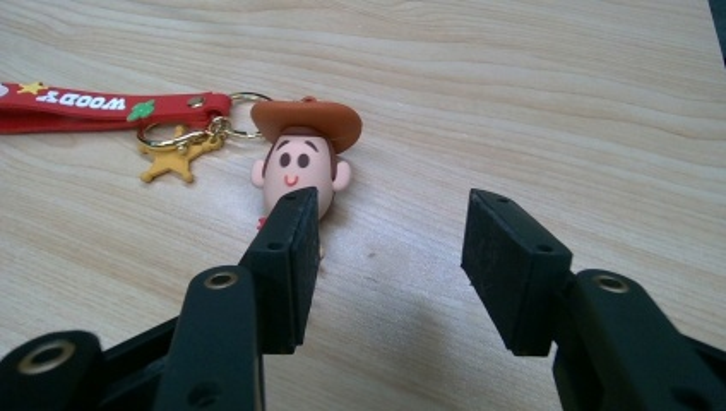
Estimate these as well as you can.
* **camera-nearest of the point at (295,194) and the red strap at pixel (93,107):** the point at (295,194)
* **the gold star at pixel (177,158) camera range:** 0.15 m
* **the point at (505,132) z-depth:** 0.17 m
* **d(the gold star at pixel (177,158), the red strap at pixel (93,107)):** 0.04 m
